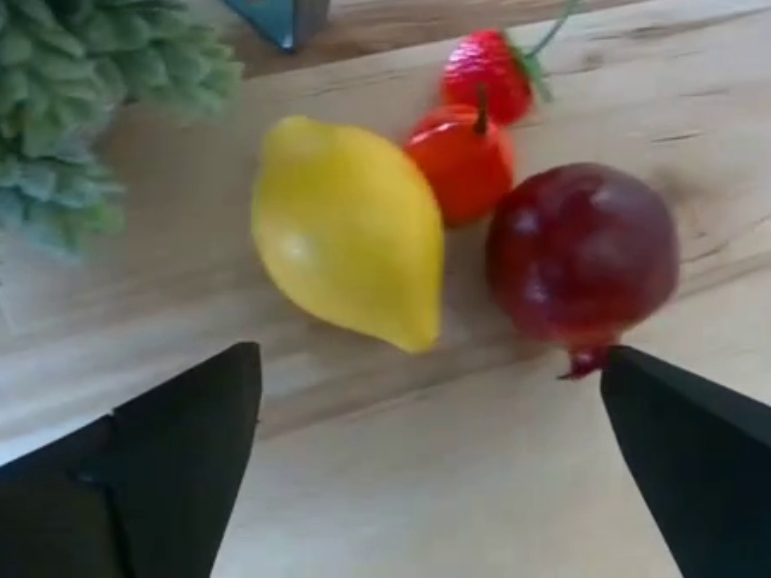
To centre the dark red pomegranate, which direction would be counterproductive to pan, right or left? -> left
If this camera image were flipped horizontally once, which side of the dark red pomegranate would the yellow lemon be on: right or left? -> right
